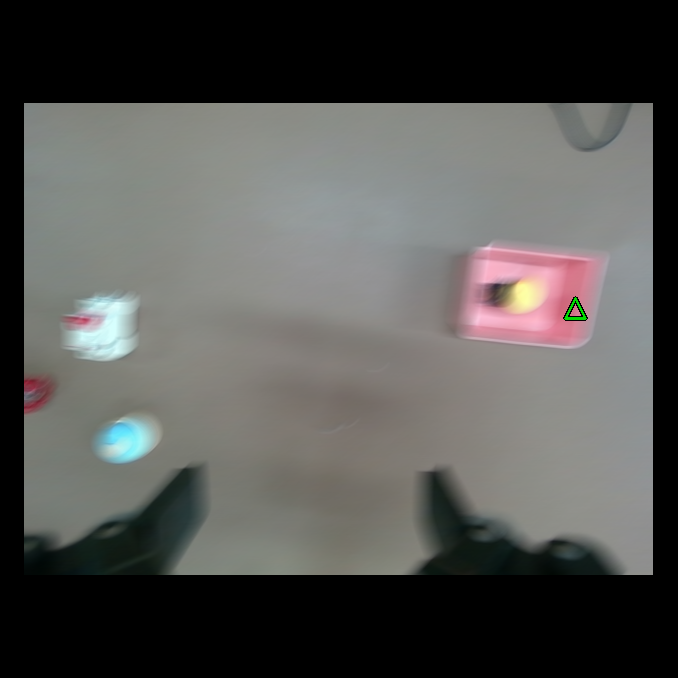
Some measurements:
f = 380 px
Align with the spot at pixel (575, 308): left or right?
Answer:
right
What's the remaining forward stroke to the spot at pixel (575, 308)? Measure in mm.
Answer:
316 mm
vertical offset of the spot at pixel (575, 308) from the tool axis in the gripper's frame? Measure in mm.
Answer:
64 mm up
